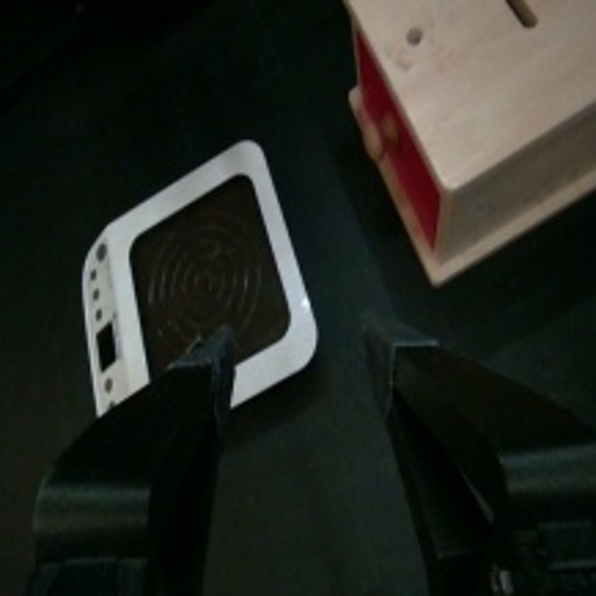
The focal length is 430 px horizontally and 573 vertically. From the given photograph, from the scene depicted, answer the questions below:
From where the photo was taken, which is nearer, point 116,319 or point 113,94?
point 116,319

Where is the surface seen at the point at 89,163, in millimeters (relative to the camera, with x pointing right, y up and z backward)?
(-206, 100, -415)

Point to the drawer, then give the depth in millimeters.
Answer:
(490, 78), 231 millimeters

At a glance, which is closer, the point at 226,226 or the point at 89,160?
the point at 226,226

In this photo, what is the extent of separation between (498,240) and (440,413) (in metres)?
0.226

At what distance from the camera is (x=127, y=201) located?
39.2 centimetres

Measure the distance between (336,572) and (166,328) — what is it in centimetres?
17.8

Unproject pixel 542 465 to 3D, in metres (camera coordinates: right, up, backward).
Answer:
(0.041, -0.021, -0.074)

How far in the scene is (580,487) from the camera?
0.242 feet

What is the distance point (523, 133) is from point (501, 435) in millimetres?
178

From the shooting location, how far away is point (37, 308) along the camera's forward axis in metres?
0.384

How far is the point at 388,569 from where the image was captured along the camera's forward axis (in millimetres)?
271

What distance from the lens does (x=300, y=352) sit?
298 mm

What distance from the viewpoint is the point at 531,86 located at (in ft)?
0.737

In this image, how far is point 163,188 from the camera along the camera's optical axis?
0.387 m

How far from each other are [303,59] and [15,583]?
0.405m

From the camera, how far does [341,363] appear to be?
12.28 inches

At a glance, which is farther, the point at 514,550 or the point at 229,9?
the point at 229,9
